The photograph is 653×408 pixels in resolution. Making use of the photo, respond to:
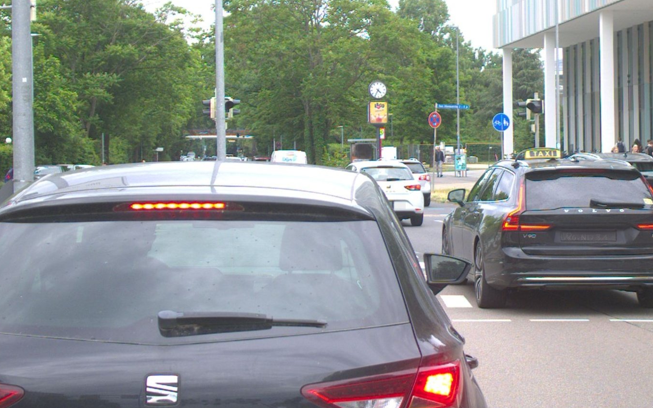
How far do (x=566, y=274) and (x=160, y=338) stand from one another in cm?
1052

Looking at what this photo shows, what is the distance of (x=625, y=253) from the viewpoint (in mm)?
14440

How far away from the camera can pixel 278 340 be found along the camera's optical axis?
4206mm

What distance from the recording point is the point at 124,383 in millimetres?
4126

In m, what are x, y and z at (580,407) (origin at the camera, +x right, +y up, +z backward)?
(1.52, -1.20, -9.85)

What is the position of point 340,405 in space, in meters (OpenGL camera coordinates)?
(0.04, -0.50, -4.13)

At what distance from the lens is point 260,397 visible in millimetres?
4083

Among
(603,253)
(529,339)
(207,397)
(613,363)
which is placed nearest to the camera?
(207,397)

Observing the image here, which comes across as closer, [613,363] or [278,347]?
[278,347]

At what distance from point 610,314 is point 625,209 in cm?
148

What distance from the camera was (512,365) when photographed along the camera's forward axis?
1169 centimetres

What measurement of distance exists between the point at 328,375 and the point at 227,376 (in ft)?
0.87

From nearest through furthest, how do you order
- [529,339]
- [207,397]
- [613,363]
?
1. [207,397]
2. [613,363]
3. [529,339]

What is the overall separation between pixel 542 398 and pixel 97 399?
6.36 metres

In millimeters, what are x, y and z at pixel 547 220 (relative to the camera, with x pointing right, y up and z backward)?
(1946, -140, -14481)

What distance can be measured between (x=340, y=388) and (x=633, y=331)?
10021 mm

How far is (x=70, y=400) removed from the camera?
408cm

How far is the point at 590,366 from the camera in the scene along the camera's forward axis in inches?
458

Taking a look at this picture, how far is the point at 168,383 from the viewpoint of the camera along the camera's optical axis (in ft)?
13.1

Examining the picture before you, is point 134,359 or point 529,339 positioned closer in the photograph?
point 134,359

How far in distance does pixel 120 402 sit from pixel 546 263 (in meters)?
10.7

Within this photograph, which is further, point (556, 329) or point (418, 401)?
point (556, 329)

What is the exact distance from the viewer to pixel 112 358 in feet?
13.6
